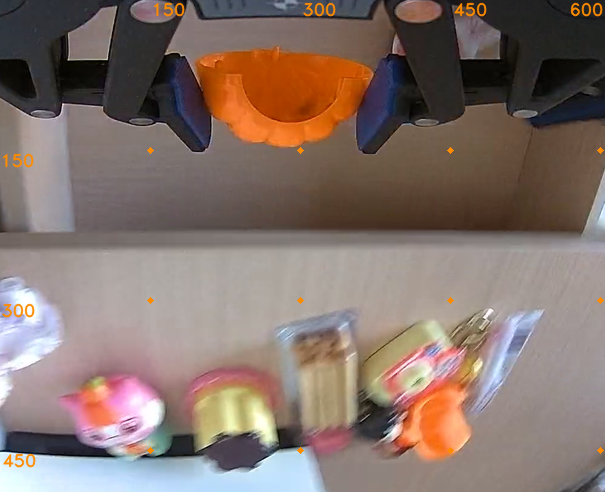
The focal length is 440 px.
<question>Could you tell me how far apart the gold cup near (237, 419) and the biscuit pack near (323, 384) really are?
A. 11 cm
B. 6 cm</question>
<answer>B.</answer>
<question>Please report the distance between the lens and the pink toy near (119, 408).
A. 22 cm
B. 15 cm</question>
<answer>A.</answer>
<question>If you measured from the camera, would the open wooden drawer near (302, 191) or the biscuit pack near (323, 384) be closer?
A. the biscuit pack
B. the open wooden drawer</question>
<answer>A.</answer>
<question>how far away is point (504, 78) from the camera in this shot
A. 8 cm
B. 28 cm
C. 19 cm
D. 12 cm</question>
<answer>A.</answer>
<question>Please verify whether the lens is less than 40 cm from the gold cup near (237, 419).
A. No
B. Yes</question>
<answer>B.</answer>
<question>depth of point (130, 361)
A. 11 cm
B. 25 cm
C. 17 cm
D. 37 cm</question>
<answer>B.</answer>
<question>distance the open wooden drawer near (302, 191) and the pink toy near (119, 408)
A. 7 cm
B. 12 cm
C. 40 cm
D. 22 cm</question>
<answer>D.</answer>
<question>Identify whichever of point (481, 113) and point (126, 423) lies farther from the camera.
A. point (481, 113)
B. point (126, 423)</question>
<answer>A.</answer>
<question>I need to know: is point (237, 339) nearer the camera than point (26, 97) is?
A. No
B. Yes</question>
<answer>A.</answer>
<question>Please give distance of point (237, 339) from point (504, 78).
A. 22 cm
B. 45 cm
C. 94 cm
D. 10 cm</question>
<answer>A.</answer>
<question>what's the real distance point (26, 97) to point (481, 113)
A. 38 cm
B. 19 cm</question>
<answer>A.</answer>
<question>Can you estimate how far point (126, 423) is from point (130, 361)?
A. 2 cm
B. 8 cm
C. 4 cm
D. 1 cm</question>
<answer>C.</answer>
